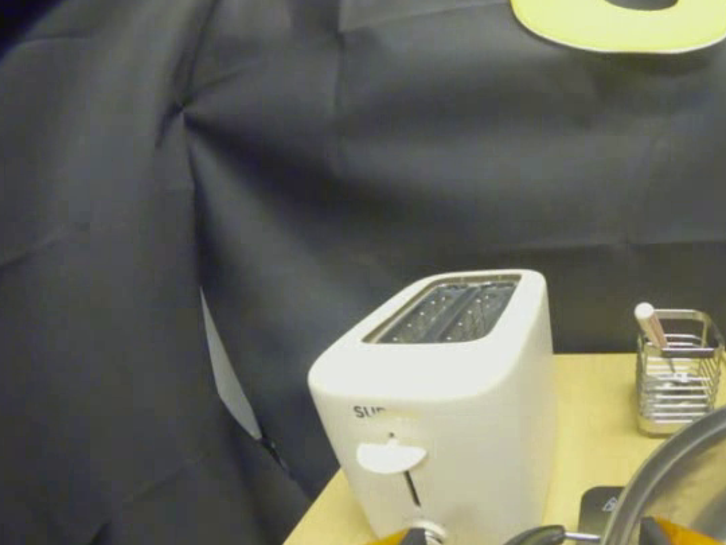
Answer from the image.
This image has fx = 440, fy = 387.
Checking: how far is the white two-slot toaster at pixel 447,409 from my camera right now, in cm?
Estimated at 19.6 cm.
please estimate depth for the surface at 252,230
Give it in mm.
It's roughly 632 mm from the lens.
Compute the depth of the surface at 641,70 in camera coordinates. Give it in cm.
Estimated at 40.3 cm.
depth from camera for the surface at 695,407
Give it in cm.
Roughly 29.5 cm.
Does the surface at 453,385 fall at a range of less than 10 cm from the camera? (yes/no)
no
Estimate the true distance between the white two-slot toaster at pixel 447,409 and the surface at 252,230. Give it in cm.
approx 50.6 cm
